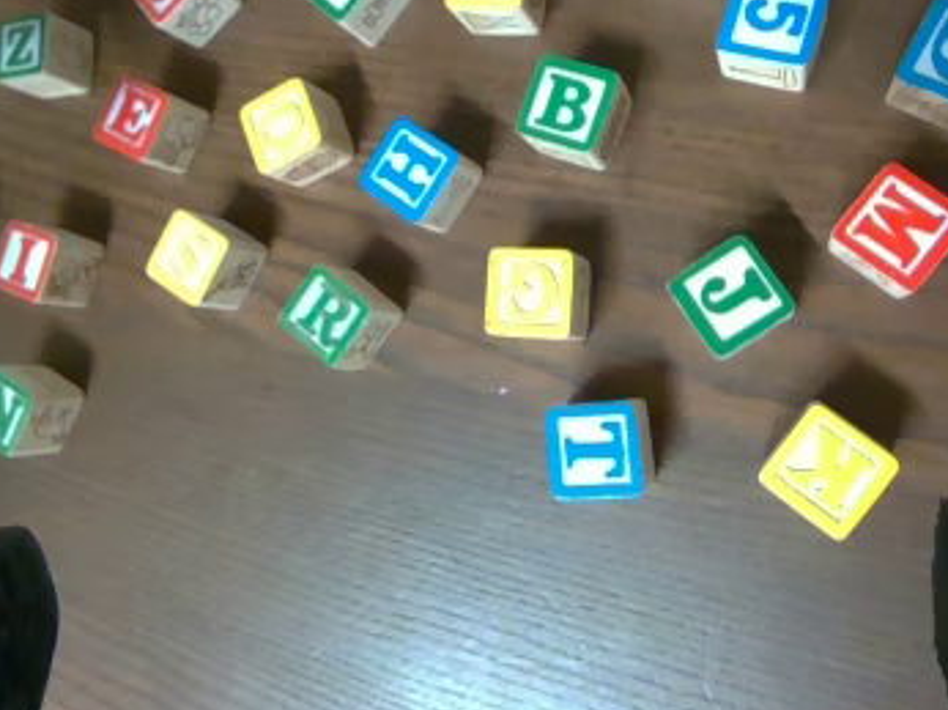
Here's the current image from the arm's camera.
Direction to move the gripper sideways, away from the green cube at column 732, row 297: left.
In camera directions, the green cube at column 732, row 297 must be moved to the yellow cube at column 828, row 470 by 1.0 inches right, 2.0 inches down and 0.6 inches back.
